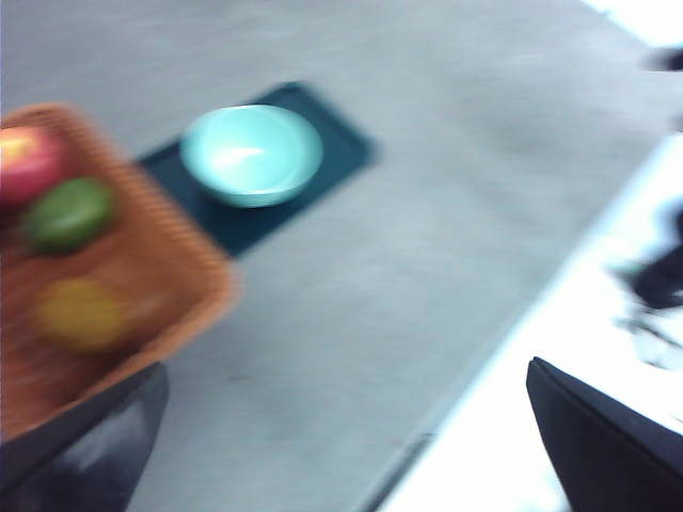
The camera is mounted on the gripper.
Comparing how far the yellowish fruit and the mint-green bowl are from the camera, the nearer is the yellowish fruit.
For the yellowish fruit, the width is 0.07 metres.
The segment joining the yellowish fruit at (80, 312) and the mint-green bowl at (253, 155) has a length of 0.26 metres.
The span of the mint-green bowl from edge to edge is 0.16 metres.
